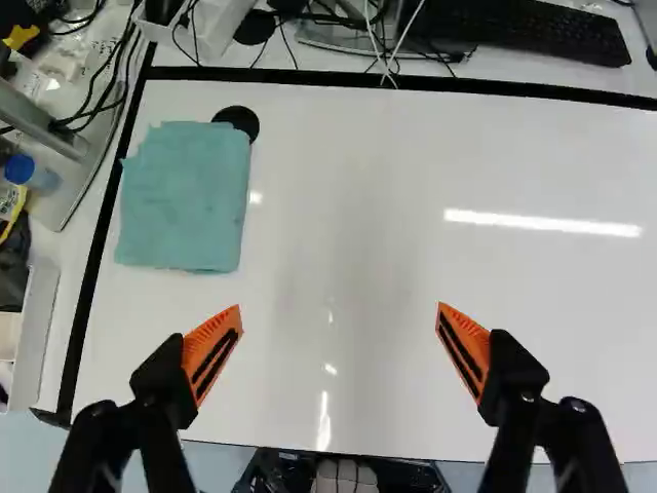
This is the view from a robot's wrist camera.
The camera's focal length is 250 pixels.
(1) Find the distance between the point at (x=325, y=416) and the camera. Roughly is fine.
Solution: Around 0.35 m.
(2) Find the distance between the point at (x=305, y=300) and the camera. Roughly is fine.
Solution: Around 0.38 m.
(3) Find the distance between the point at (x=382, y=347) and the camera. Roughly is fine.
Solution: Around 0.36 m.
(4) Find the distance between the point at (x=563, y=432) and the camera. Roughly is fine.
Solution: Around 0.10 m.
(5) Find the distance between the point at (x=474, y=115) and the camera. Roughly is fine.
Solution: Around 0.43 m.
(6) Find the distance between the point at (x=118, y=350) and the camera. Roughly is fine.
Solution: Around 0.36 m.
